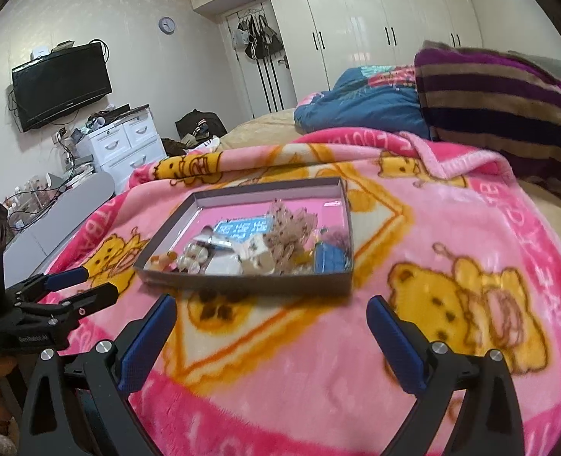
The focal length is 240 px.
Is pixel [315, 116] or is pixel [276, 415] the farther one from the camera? Pixel [315, 116] is further.
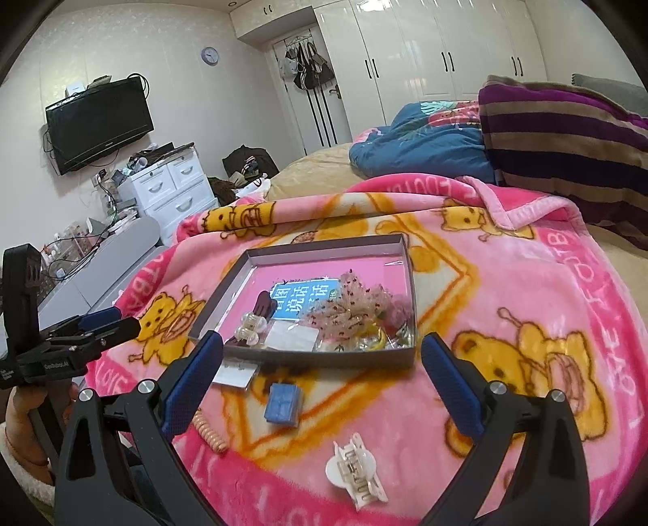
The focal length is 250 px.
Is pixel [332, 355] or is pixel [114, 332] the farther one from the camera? Pixel [332, 355] is further.
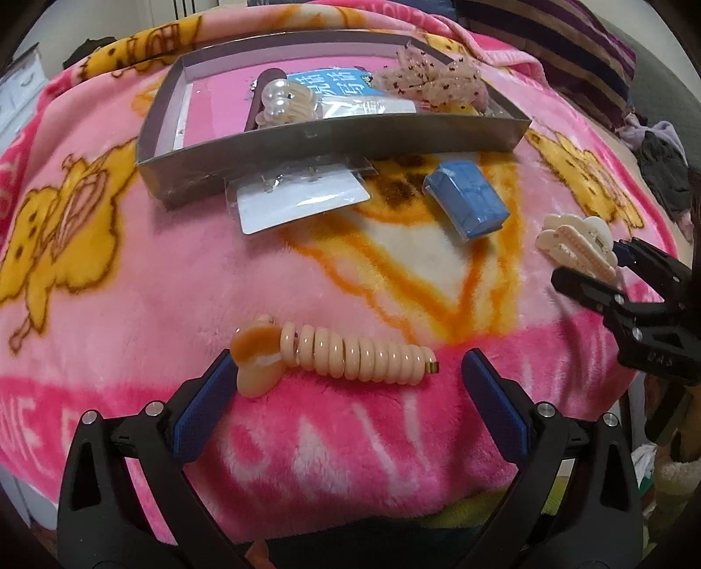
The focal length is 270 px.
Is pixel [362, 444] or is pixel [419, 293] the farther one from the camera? Pixel [419, 293] is further.
